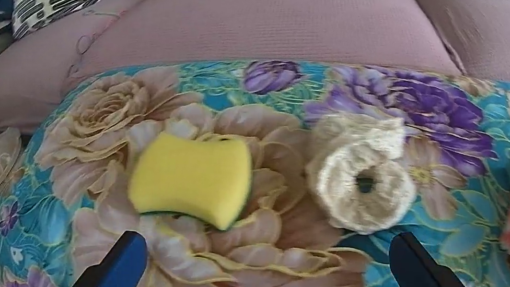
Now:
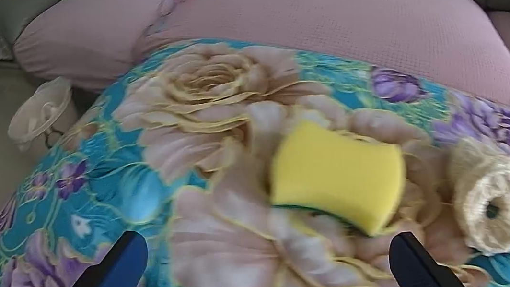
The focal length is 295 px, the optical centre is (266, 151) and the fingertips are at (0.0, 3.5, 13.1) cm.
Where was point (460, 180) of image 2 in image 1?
[313, 160]
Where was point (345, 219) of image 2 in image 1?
[198, 217]
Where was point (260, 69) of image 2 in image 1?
[145, 91]
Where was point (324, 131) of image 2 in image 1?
[179, 139]
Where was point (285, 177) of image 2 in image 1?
[138, 189]
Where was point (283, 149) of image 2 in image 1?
[139, 164]
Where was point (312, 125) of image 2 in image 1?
[167, 136]
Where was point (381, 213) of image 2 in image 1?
[228, 206]
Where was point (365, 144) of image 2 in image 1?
[217, 143]
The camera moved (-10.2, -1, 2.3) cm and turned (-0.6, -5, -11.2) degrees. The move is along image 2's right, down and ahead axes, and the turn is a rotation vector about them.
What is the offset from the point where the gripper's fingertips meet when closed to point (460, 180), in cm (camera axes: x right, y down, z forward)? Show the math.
In image 1: (313, 160)
Lens distortion: too large to triangulate
Estimated depth ≈ 19.7 cm
Right of the camera ≈ 15.5 cm
Down from the camera ≈ 2.3 cm
From the fingertips = (right, down, depth) - fingertips = (15.5, 2.3, 19.7) - (0.0, 3.5, 13.1) = (15.5, -1.2, 6.6) cm
Between the fingers? no
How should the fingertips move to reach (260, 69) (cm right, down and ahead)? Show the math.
In image 1: (145, 91)
Lens distortion: too large to triangulate
Estimated depth ≈ 35.0 cm
Right of the camera ≈ -0.7 cm
Down from the camera ≈ -9.9 cm
From the fingertips = (right, down, depth) - fingertips = (-0.7, -9.9, 35.0) - (0.0, 3.5, 13.1) = (-0.7, -13.4, 21.9) cm
Between the fingers? no
